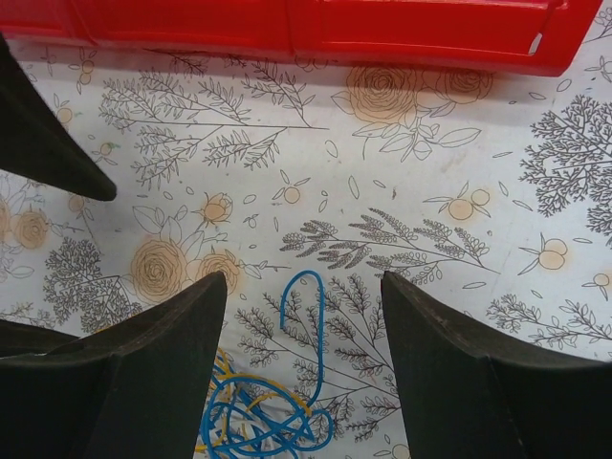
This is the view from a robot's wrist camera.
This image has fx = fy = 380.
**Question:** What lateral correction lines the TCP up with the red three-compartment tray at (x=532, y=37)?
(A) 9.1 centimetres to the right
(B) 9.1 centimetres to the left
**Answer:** A

